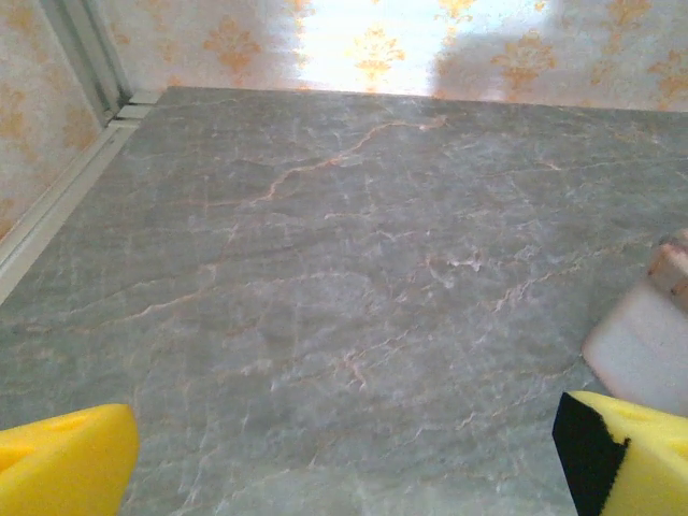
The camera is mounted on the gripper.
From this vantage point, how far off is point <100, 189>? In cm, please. Approximately 33.7 cm.
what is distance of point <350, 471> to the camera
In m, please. Approximately 0.199 m.
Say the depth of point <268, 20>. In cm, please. Approximately 40.1 cm.
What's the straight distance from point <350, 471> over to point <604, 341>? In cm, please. Approximately 14.5 cm.
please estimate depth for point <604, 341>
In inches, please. Approximately 8.5 in.
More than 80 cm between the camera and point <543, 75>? No.
